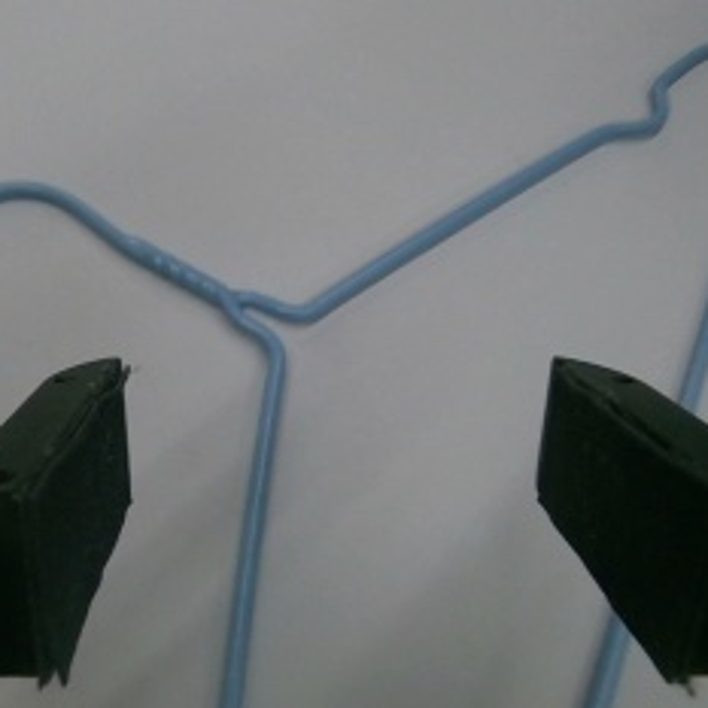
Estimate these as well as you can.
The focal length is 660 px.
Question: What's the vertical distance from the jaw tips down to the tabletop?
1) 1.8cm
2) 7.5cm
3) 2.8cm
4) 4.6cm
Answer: 4

